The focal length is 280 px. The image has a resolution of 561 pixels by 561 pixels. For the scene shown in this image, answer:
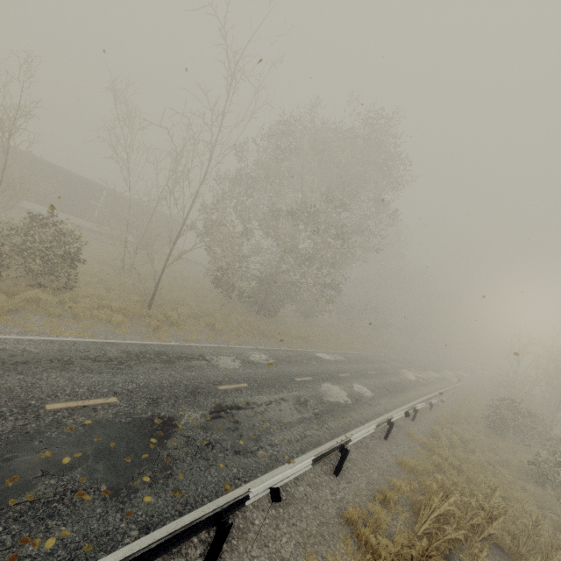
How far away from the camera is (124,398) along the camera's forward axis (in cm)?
767

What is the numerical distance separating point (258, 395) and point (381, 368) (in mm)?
18144

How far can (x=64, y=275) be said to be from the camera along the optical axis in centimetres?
1390

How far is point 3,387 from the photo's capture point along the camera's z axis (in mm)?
6352

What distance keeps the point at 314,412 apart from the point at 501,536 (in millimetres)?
6971

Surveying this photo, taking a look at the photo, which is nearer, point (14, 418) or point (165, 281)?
point (14, 418)

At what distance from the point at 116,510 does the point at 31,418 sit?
277 centimetres

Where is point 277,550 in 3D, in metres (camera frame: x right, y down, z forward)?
(-0.06, 5.48, 5.68)

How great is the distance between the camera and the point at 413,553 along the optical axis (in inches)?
226

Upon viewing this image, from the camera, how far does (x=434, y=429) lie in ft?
52.0

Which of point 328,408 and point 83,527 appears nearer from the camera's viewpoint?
point 83,527

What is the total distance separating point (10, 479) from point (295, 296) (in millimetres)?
23266

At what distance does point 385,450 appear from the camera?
38.2 feet

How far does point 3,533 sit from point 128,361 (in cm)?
572

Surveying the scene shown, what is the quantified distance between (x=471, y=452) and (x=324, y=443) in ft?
37.1

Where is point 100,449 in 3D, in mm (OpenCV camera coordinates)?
(-3793, 3553, 5906)

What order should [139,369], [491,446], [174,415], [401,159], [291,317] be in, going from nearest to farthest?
[174,415]
[139,369]
[491,446]
[401,159]
[291,317]

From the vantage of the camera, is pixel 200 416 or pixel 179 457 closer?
pixel 179 457

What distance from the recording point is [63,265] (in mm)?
12711

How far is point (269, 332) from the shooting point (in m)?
20.7

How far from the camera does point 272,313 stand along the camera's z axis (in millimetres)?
26094

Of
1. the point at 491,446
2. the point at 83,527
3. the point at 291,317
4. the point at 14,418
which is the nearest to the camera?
the point at 83,527
